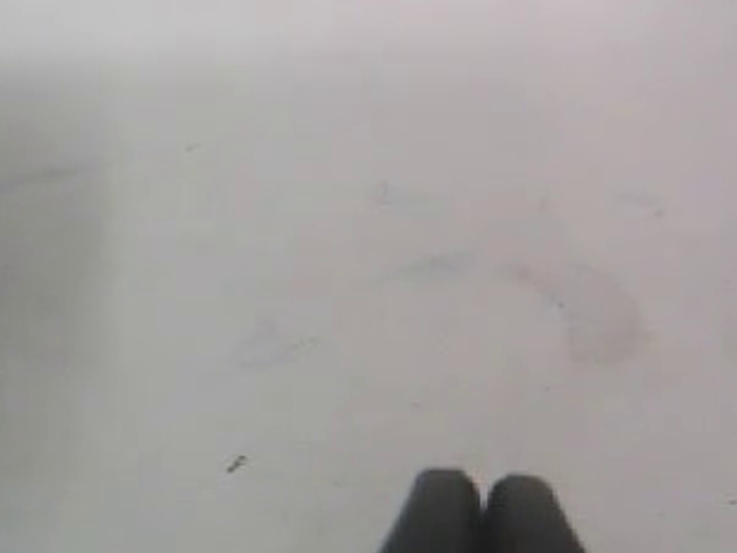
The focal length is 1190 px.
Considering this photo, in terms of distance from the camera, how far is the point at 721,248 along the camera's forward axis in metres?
0.419

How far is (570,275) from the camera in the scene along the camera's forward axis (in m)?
0.415

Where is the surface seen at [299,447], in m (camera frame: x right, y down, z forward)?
(-0.020, 0.051, 0.359)

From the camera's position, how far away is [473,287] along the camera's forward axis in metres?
0.414

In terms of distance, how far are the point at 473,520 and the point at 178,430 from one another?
274 millimetres

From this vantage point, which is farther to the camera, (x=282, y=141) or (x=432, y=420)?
(x=282, y=141)

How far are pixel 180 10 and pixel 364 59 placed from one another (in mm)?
118

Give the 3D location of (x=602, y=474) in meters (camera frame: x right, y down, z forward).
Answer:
(0.067, 0.056, 0.338)

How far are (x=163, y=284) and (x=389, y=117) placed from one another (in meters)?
0.137

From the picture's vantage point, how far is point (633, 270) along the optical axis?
1.355 feet

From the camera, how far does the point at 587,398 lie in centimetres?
36.4

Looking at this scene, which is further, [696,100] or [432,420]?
[696,100]

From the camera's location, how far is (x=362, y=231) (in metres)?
0.448

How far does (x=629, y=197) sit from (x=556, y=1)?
0.186 metres

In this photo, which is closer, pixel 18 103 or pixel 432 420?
pixel 432 420

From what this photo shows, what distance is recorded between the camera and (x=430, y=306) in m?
0.407

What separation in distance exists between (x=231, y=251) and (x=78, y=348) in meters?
0.067

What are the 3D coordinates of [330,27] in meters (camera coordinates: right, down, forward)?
(-0.018, -0.124, 0.596)

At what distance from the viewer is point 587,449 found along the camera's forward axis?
0.346 metres

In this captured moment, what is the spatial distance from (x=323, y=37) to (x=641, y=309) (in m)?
0.256

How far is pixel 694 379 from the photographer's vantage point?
1.201 feet
